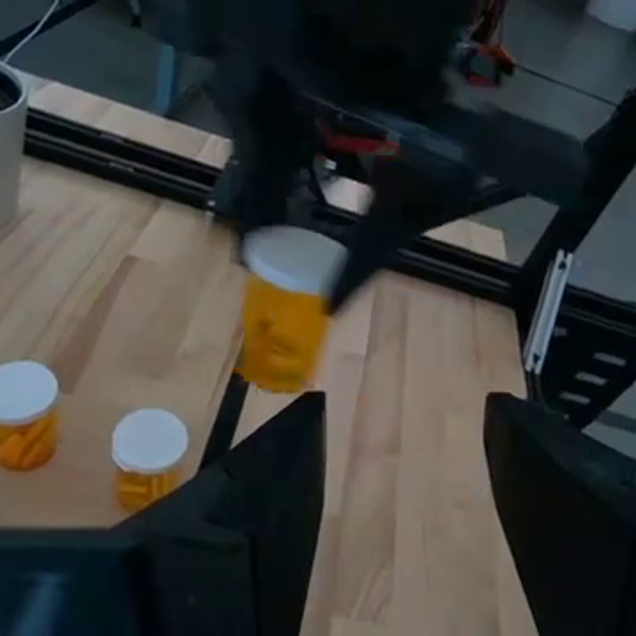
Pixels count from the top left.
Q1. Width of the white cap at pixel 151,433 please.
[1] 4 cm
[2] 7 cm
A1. 1

